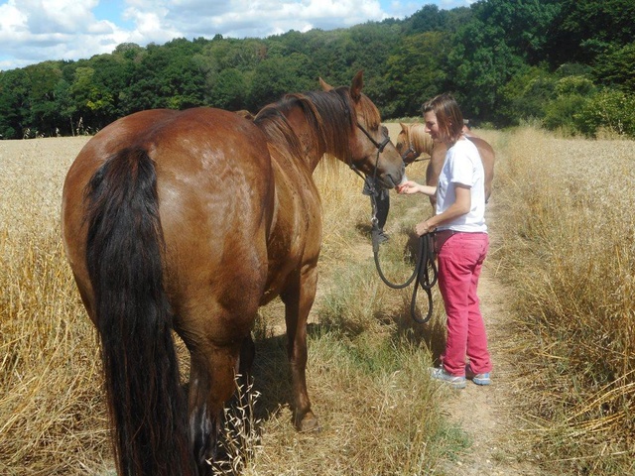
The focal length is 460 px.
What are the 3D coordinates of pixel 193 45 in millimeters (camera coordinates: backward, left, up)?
(-68625, 18396, 28738)

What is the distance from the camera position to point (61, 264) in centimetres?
330

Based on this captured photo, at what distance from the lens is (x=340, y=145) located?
154 inches

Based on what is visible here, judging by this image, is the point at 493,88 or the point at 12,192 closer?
the point at 12,192

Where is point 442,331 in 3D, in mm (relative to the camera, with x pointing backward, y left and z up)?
(-4285, -1158, -872)

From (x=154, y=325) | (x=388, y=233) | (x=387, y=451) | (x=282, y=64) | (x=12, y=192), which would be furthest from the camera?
(x=282, y=64)

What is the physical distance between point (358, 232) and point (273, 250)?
6.10 meters

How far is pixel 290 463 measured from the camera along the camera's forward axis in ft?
8.45

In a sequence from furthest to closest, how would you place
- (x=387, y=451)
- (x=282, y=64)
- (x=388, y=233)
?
1. (x=282, y=64)
2. (x=388, y=233)
3. (x=387, y=451)

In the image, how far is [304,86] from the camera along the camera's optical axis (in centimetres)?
3481

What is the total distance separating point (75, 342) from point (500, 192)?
10.5 m

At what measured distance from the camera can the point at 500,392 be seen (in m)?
3.60

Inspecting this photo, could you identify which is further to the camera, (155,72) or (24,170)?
(155,72)

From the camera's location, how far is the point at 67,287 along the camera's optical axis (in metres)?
3.27

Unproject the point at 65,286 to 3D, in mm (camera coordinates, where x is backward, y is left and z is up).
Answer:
(-3275, 1788, -342)

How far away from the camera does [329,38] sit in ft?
258

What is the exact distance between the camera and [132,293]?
1.72 m

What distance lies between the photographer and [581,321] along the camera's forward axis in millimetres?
3477

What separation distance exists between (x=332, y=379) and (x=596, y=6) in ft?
179

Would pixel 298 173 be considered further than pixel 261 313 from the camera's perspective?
No

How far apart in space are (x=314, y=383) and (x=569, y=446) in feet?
5.61

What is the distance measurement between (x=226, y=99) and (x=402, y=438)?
1622 inches

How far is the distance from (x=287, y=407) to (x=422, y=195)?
1012 cm
